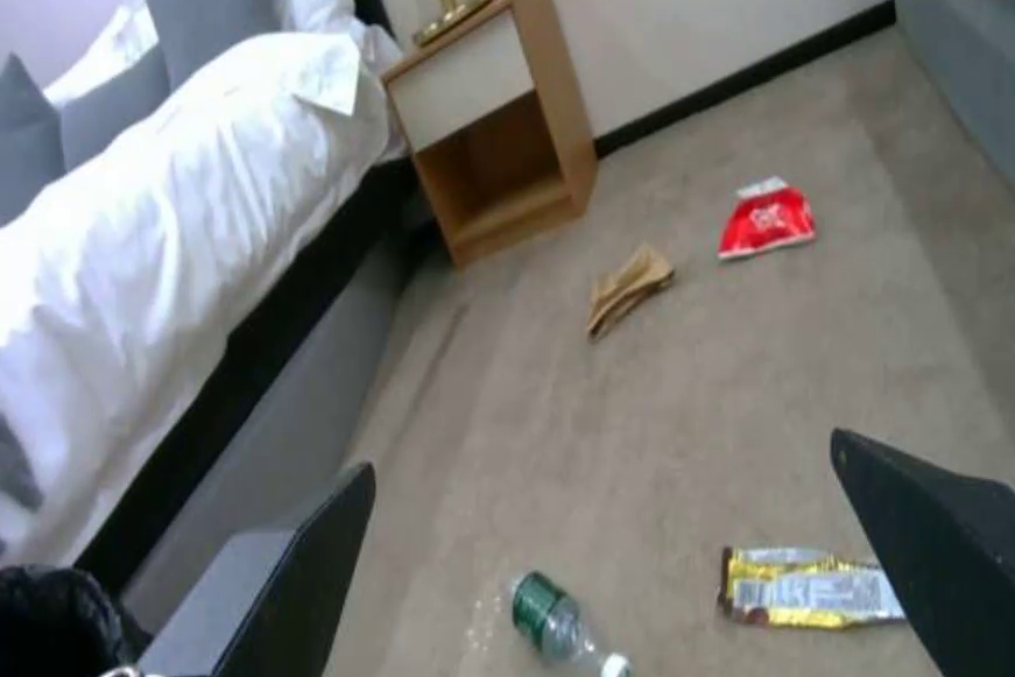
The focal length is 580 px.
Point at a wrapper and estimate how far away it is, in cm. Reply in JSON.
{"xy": [811, 587], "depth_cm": 57.6}
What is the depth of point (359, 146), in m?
1.328
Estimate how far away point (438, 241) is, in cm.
190.2
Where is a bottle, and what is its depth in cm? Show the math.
Location: (563, 628)
Edges: (546, 661), (586, 625)
Apparent size = √((586 − 546)² + (661 − 625)²) = 54 px
Physical size ≈ 5.8 cm
Distance from the camera = focal length × physical size / apparent size = 580 × 5.8 / 54 = 62.3 cm
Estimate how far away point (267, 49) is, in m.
1.243
